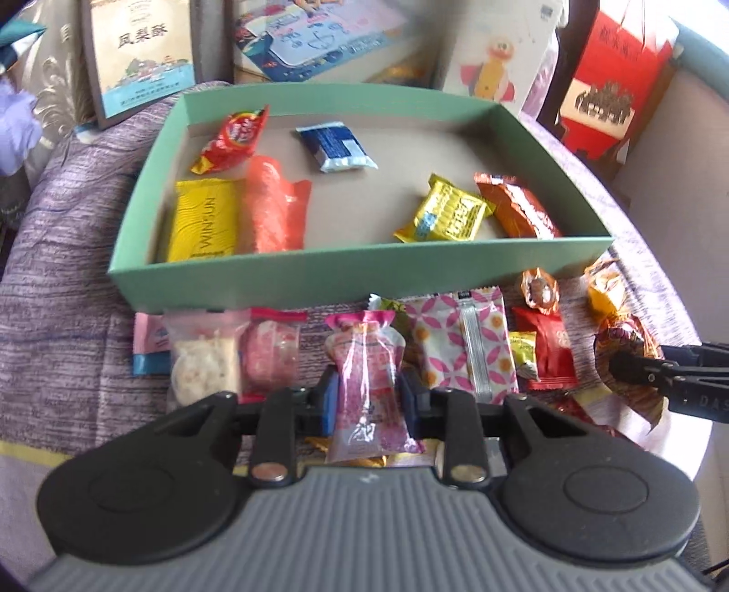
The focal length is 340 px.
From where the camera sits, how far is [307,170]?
29.8 cm

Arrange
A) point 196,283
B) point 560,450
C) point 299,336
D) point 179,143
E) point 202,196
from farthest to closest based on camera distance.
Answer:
point 179,143 → point 202,196 → point 299,336 → point 196,283 → point 560,450

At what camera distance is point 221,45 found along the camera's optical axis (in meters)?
0.36

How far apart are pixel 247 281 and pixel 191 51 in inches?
16.26

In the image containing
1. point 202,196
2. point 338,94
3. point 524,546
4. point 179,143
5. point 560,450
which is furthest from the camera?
point 338,94

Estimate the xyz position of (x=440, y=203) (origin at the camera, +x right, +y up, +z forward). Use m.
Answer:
(0.060, 0.074, 0.269)

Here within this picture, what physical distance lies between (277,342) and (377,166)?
8.08 inches

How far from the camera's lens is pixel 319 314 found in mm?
221

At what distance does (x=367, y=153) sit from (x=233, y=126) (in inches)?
5.49

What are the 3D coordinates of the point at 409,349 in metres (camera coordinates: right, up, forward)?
(0.026, -0.034, 0.206)

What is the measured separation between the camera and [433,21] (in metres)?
0.38

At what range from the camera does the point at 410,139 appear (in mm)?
356

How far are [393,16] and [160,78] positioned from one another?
0.34 metres

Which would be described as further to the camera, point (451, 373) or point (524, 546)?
point (451, 373)

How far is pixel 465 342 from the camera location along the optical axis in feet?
0.64

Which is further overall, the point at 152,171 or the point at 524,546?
the point at 152,171

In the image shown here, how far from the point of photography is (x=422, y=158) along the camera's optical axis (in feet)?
1.11

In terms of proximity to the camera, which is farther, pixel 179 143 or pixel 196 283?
pixel 179 143

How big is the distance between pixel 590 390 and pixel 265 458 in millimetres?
255

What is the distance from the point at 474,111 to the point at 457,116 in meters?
0.03

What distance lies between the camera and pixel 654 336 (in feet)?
0.84

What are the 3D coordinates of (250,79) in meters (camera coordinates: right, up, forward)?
(-0.173, 0.314, 0.408)

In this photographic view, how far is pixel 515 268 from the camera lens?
9.44 inches
